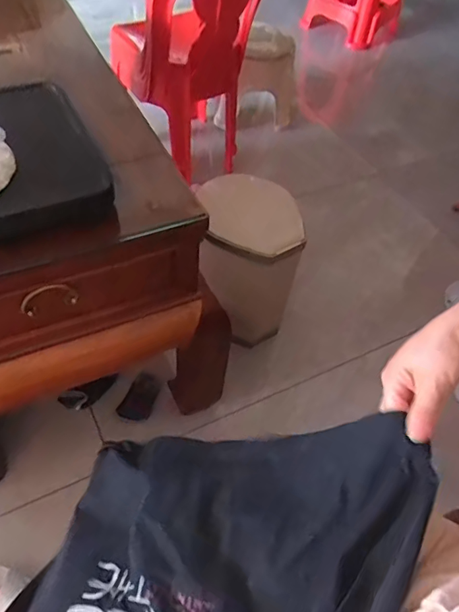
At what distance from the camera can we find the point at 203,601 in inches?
15.92

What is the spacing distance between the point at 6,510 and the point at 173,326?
53.0 centimetres

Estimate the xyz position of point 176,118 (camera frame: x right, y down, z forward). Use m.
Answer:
(-0.159, -0.560, 1.425)

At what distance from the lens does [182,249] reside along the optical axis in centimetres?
70.9

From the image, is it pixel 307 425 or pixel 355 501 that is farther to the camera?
pixel 307 425

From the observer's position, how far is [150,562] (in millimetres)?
439

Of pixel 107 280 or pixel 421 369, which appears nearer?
pixel 421 369

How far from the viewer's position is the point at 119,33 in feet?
4.678

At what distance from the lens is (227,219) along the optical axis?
3.509 feet

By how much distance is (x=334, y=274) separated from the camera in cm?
139.7

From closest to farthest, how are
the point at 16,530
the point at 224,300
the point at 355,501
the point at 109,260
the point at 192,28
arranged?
the point at 355,501, the point at 109,260, the point at 16,530, the point at 224,300, the point at 192,28

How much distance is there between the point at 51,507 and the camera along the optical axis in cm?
92.0

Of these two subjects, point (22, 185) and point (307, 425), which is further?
point (307, 425)

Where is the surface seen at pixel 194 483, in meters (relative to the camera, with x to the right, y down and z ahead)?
(-0.037, 0.187, 0.501)

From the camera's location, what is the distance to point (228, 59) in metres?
1.415

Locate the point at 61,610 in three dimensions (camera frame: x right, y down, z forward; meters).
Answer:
(-0.149, 0.269, 0.422)

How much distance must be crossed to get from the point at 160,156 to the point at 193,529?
53.4 centimetres

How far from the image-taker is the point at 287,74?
186.6 centimetres

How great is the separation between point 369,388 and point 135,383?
558 millimetres

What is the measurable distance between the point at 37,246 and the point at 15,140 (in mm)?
165

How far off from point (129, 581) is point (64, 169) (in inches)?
19.85

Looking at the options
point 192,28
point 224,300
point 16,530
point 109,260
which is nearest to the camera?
point 109,260

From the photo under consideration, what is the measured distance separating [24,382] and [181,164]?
1.000 metres
